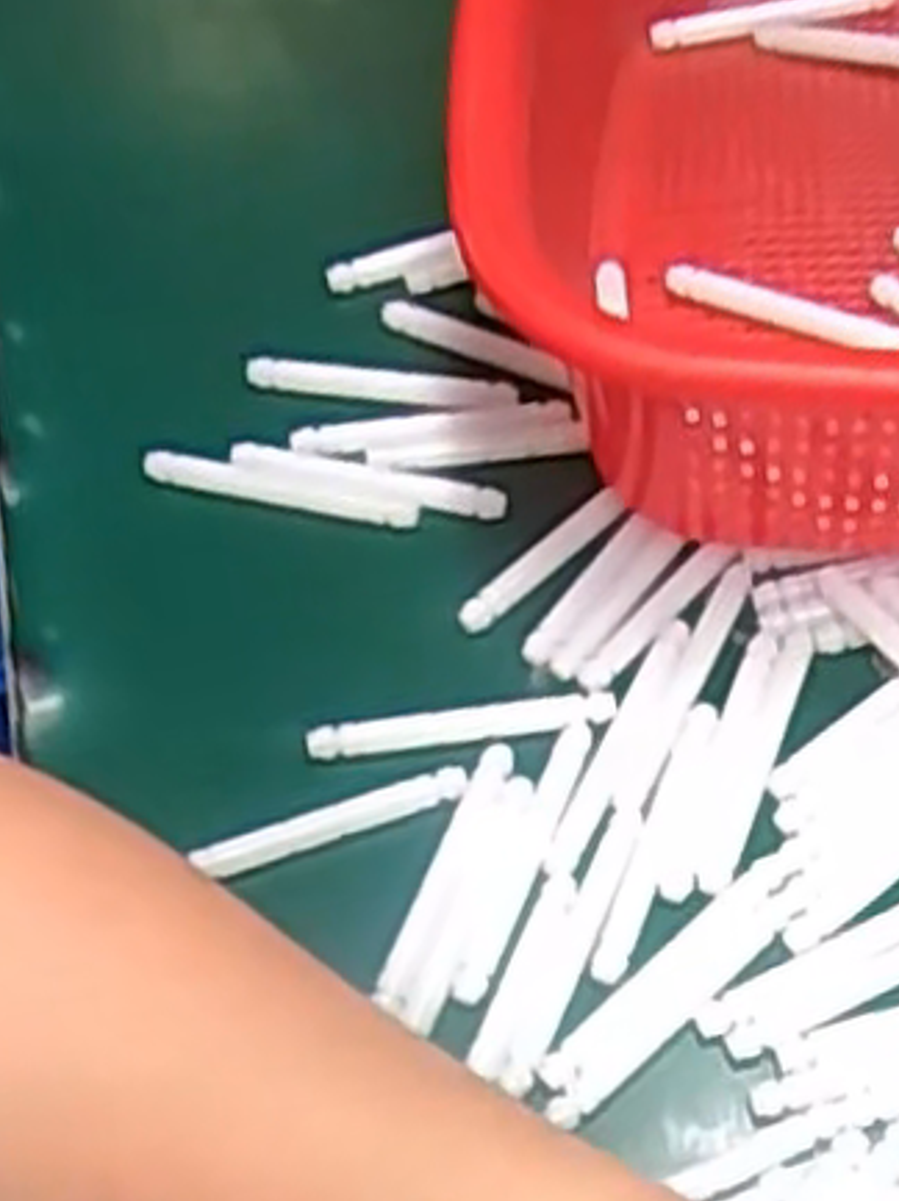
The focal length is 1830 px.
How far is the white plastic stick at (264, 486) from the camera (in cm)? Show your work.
Edges: (143, 465), (419, 518)
Real size ~ 5.9 cm
Size in the image = sqrt((419 - 143)**2 + (518 - 465)**2) = 281 px
Depth = focal length * real size / size in the image = 1830 * 5.9 / 281 = 38.4 cm
